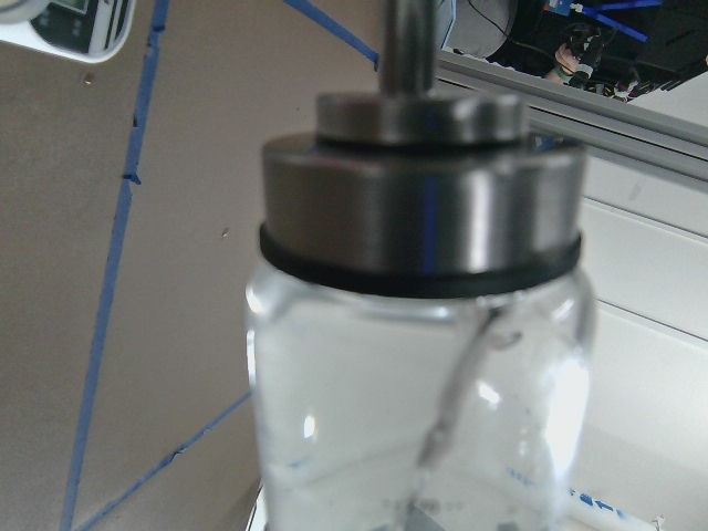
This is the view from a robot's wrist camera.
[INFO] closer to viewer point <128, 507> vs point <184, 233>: Point <184, 233>
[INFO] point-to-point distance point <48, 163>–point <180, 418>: 288 mm
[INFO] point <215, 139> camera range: 344 mm
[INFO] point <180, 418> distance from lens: 452 mm
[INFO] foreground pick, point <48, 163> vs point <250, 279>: Point <48, 163>
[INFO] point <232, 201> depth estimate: 397 mm
